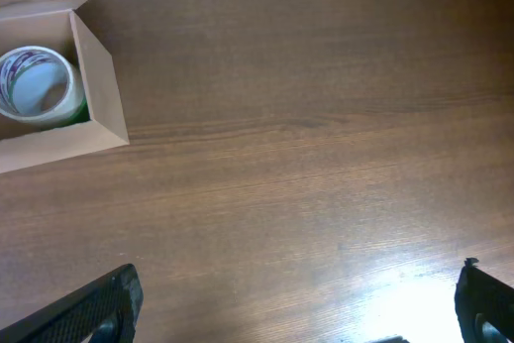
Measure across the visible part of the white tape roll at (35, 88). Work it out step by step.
Physical size ≈ 9.0 cm
Edges: (27, 122), (45, 48)
Size in the image = sqrt((45 - 27)^2 + (122 - 48)^2) = 76 px
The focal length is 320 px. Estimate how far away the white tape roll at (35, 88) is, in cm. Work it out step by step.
Distance = focal length * physical size / size in the image = 320 * 9.0 / 76 = 37.9 cm
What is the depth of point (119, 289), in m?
0.084
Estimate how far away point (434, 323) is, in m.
0.444
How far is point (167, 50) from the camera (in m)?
0.470
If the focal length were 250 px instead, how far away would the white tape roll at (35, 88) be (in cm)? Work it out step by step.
Distance = focal length * physical size / size in the image = 250 * 9.0 / 76 = 29.6 cm
